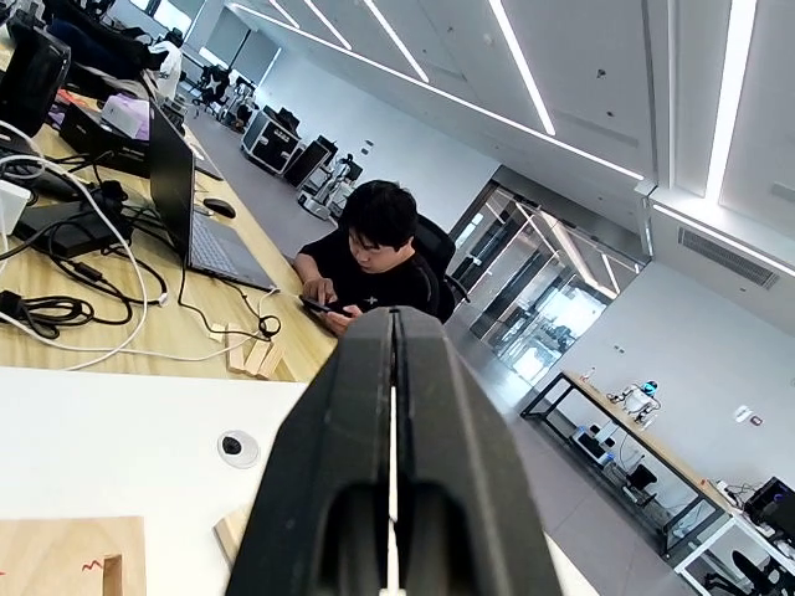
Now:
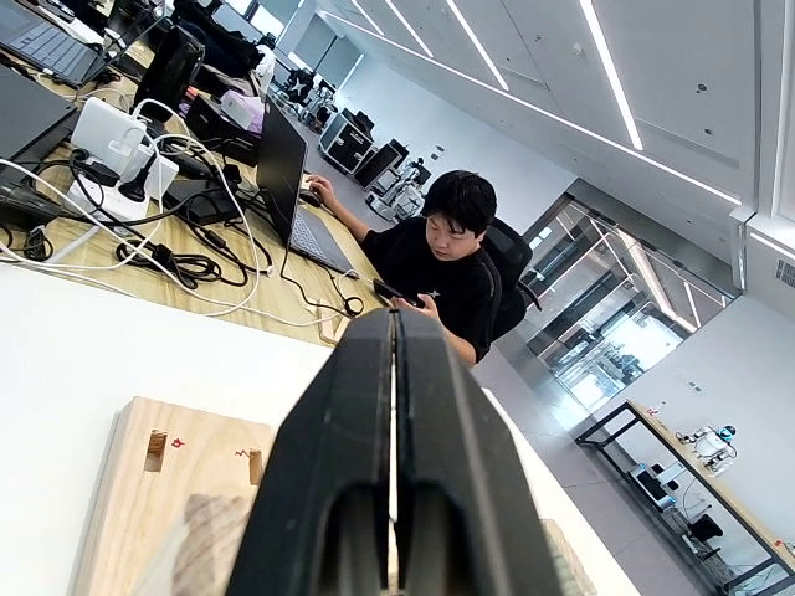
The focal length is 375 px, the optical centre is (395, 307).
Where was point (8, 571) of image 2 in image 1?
out of view
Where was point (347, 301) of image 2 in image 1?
[262, 321]
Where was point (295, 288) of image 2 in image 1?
[196, 316]
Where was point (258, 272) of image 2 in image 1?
[146, 304]
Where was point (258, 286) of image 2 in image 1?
[146, 320]
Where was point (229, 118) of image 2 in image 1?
[111, 127]
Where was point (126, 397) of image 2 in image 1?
out of view
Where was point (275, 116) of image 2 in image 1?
[160, 122]
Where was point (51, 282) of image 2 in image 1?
out of view
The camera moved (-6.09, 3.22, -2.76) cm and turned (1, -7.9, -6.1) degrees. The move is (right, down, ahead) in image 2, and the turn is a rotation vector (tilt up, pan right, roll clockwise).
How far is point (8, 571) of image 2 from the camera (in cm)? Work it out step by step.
Same point in image 1: out of view, so can't triangulate
Estimated depth ≈ 20.6 cm
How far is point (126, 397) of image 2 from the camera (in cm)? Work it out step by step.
Same point in image 1: out of view, so can't triangulate
Estimated depth ≈ 34.4 cm
